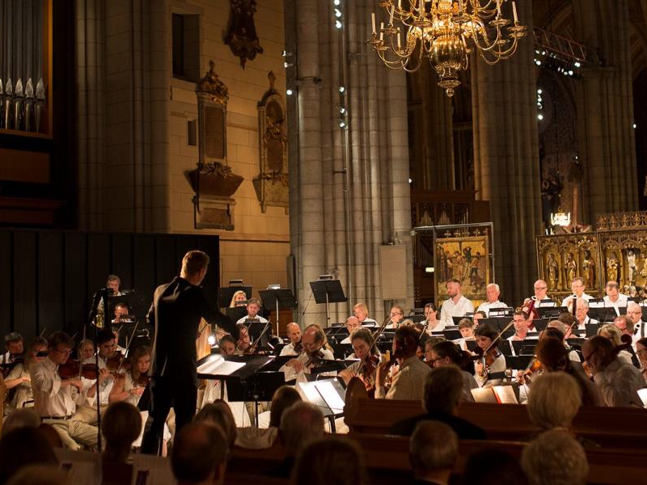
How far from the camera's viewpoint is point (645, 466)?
389 cm

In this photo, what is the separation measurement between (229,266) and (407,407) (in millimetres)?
13003

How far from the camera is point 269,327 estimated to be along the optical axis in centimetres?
1259

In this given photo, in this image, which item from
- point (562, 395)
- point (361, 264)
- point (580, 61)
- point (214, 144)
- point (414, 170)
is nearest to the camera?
point (562, 395)

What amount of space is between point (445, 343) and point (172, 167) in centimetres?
1151

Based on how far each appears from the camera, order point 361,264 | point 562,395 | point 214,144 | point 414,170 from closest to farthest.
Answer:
point 562,395 → point 361,264 → point 214,144 → point 414,170

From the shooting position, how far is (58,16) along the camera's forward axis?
17.2 meters

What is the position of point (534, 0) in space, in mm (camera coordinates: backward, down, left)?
(-31855, -7929, -6897)

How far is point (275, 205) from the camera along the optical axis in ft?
64.9

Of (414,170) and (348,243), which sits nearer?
(348,243)

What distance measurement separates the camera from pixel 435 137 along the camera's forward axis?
30271mm

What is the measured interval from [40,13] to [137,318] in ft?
21.5

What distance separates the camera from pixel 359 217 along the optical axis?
15431 millimetres

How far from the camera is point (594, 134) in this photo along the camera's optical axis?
25.4 m

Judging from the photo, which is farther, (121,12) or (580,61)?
(580,61)

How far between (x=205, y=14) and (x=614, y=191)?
12.3 m

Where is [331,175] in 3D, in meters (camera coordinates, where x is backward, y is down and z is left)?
(-15.51, -1.08, -0.14)

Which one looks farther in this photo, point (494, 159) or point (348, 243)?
point (494, 159)

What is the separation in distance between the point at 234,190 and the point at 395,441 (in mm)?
14458

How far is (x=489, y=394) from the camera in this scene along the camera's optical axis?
6.88 meters

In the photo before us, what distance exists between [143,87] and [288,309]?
4.60 meters

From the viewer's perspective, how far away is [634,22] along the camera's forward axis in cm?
3283

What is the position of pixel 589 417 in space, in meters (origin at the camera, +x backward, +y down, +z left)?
(-5.14, 0.92, -1.40)
